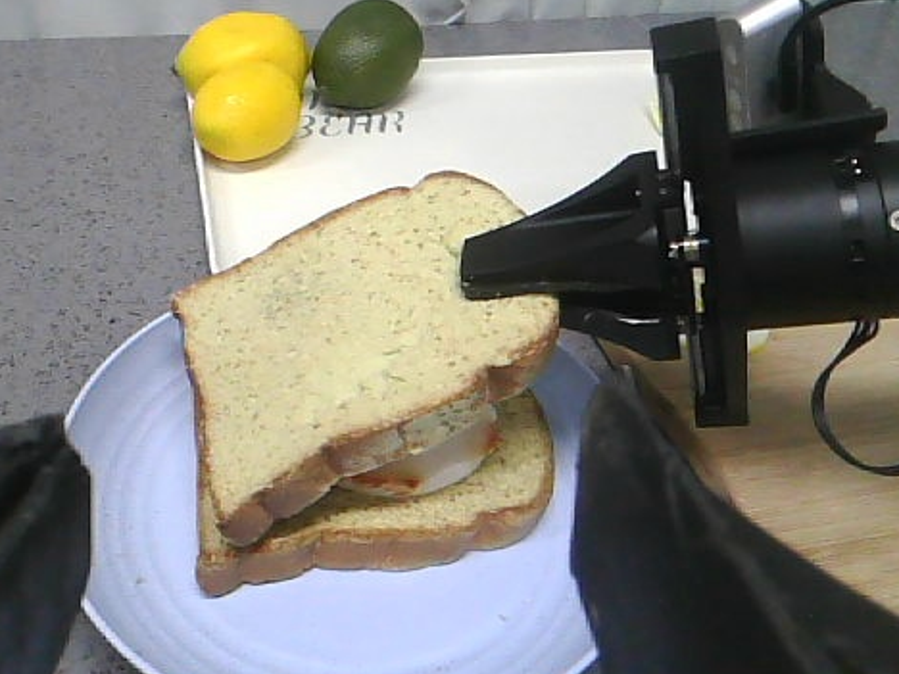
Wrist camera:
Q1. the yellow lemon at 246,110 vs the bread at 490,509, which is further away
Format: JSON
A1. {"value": "yellow lemon"}

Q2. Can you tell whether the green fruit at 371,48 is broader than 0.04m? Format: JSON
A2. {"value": true}

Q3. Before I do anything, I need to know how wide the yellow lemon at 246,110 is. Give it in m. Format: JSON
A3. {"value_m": 0.063}

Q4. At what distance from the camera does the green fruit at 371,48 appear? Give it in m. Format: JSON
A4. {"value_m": 0.604}

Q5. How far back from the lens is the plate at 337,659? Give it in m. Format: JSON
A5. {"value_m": 0.320}

